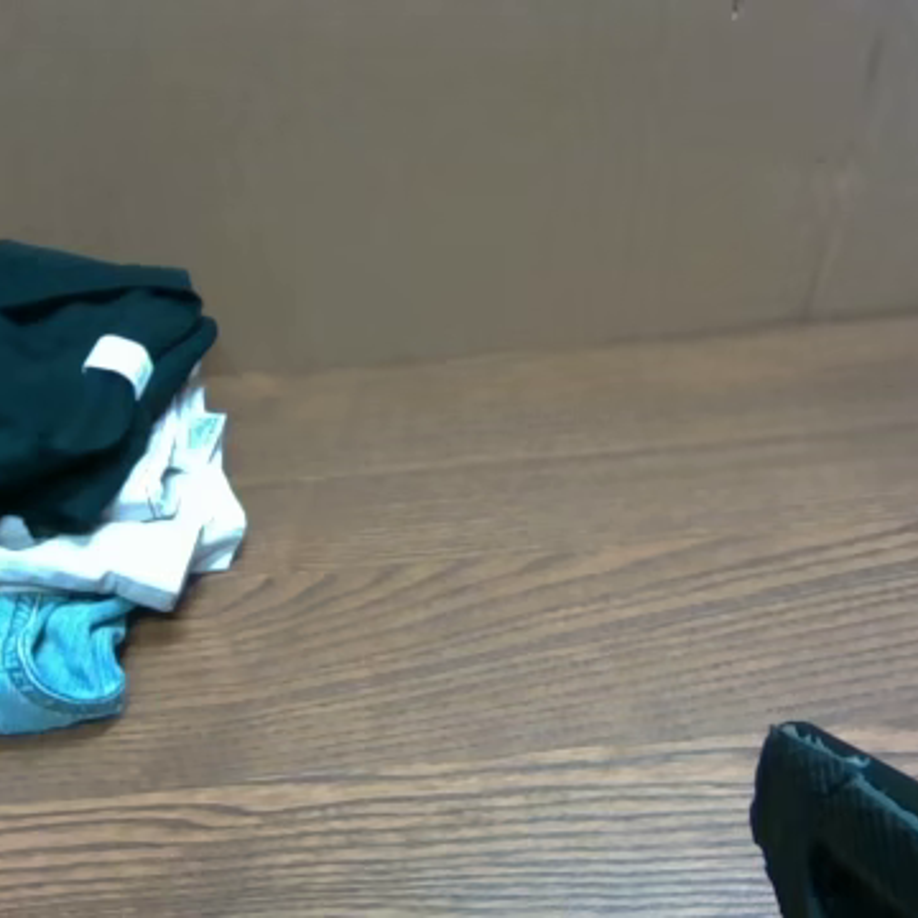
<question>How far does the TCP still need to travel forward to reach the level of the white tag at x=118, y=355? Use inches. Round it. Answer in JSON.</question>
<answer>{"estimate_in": 12}</answer>
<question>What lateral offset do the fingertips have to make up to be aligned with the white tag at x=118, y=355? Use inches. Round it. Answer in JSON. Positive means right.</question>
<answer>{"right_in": -5}</answer>
